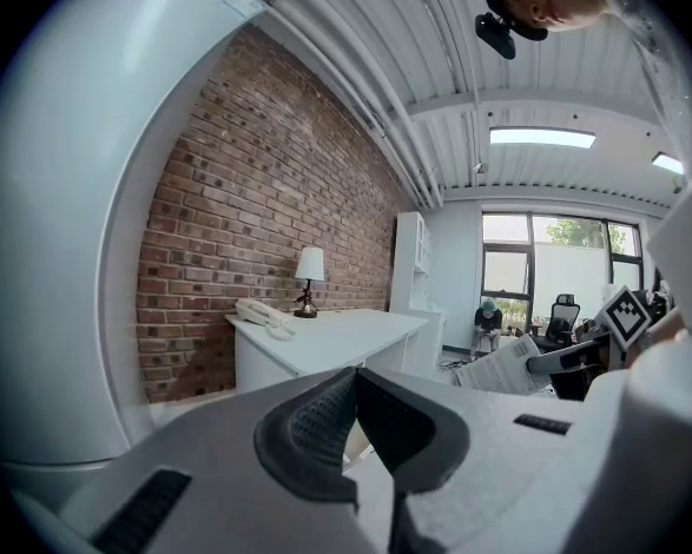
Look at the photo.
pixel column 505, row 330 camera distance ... 7.7 ft
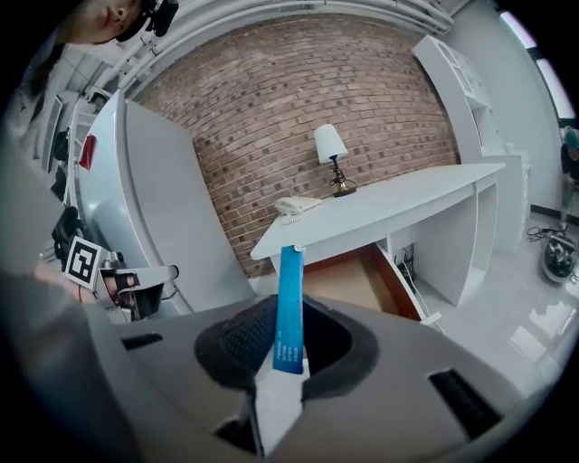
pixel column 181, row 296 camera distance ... 1.3 ft
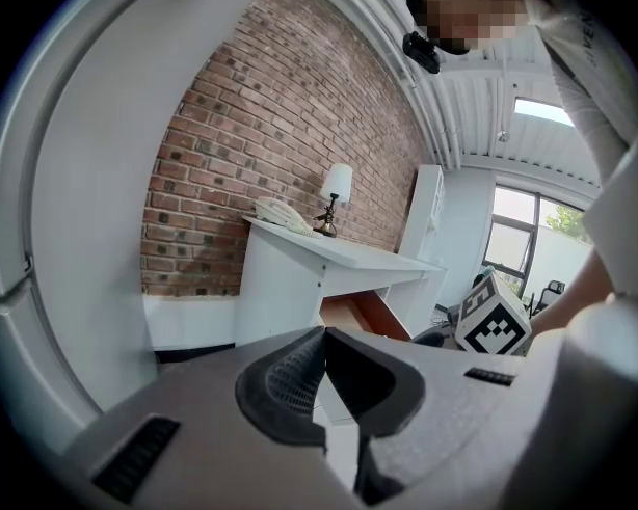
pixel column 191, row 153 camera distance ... 1.4 ft
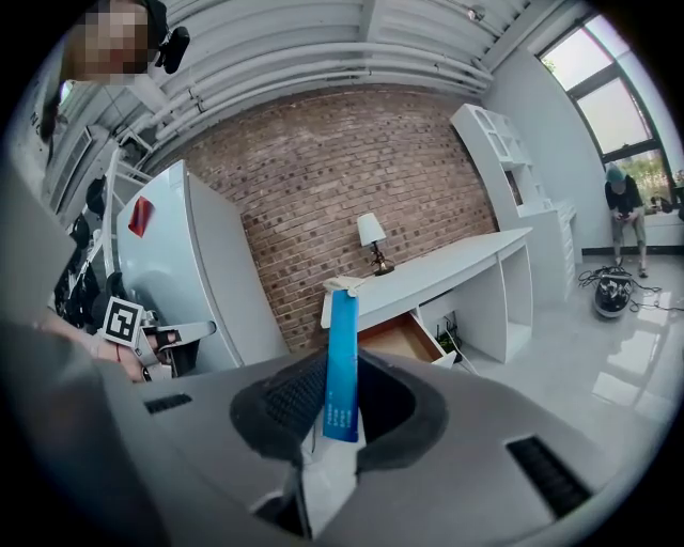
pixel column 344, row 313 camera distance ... 0.4 ft
